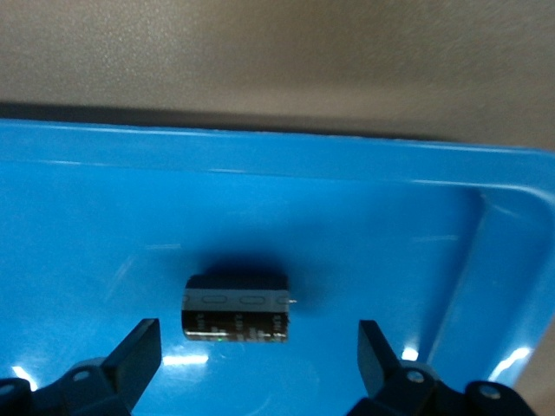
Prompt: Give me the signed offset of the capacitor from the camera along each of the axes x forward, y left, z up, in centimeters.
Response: (14.4, 1.8, -4.2)

